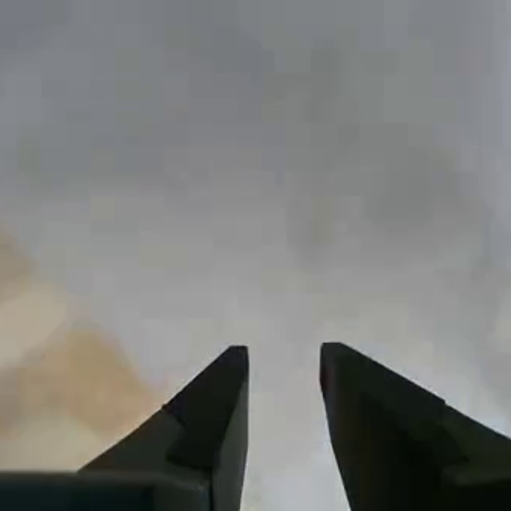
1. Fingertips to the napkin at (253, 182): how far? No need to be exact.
approximately 5 cm
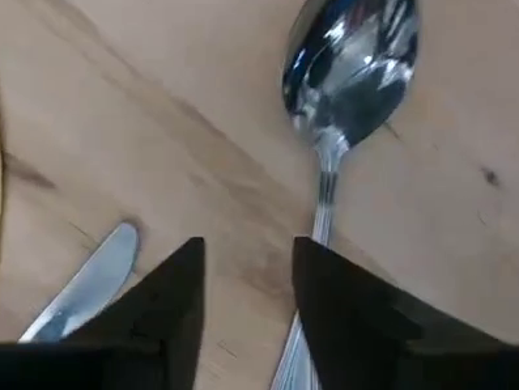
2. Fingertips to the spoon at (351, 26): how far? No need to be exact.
approximately 7 cm
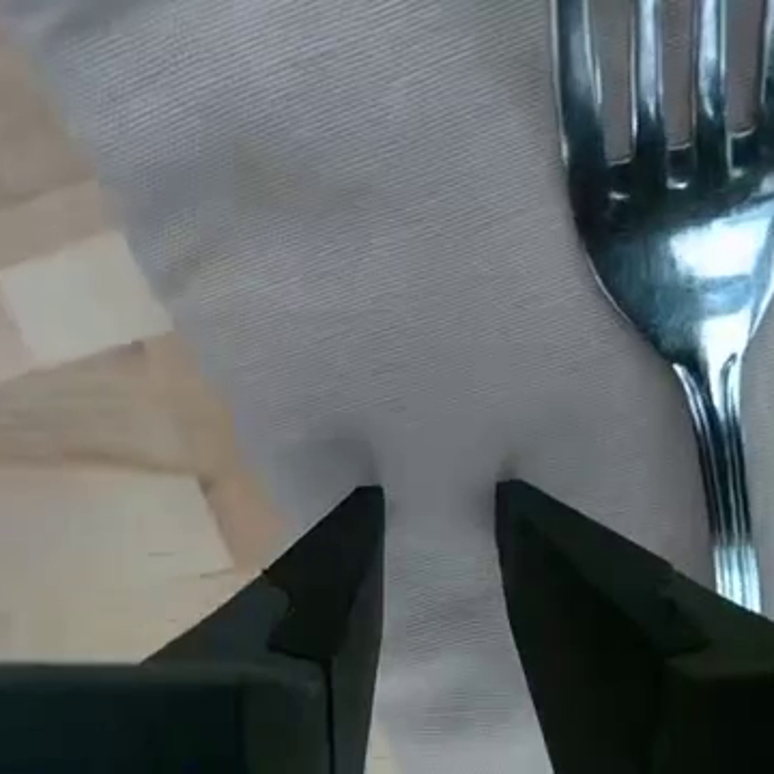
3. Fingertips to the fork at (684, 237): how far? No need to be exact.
approximately 5 cm
